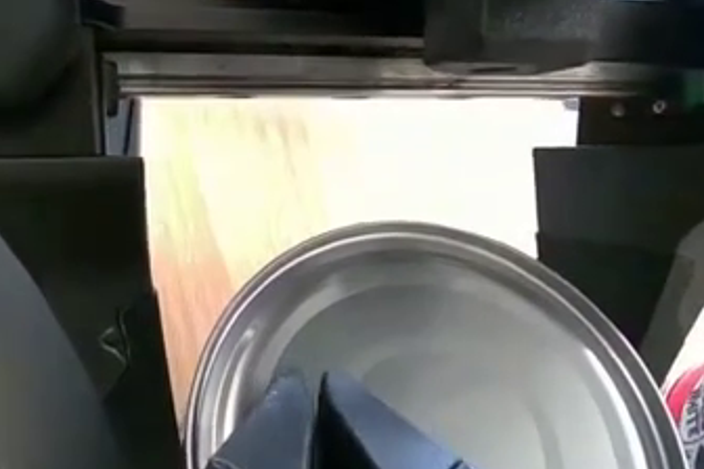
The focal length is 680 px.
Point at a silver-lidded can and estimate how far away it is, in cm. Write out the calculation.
Pixel: (411, 306)
Opposite edges: (213, 332), (662, 405)
Apparent size = √((662 − 213)² + (405 − 332)²) = 455 px
True size ≈ 7.8 cm
Distance = focal length × true size ÷ apparent size = 680 × 7.8 ÷ 455 = 11.7 cm
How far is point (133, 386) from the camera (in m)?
0.105
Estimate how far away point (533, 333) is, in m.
0.120
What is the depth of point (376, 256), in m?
0.119
